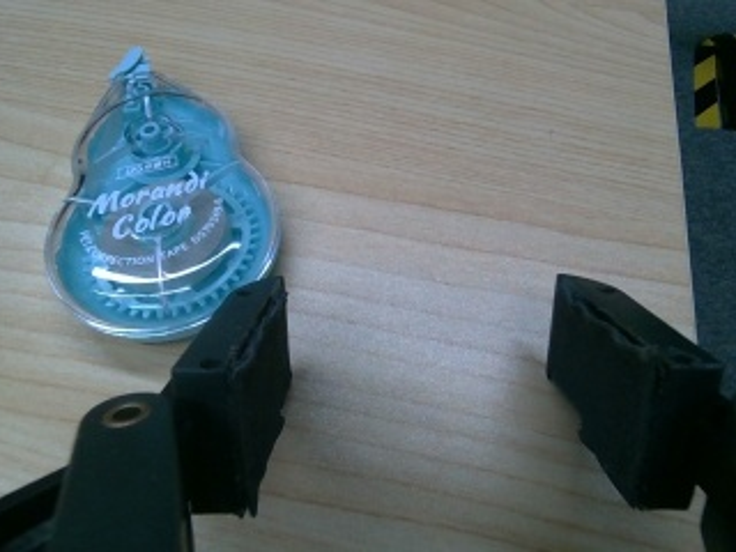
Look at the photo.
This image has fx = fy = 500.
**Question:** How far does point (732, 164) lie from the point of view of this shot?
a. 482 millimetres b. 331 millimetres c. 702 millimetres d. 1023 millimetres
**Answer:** d

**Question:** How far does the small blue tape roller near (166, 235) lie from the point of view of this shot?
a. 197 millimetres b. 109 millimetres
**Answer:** b

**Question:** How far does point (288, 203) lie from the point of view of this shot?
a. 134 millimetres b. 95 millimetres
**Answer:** a

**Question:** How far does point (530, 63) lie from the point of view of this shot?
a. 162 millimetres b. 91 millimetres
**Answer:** a

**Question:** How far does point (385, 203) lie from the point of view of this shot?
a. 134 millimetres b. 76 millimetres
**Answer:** a

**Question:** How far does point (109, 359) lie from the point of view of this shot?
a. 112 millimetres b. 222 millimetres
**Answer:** a

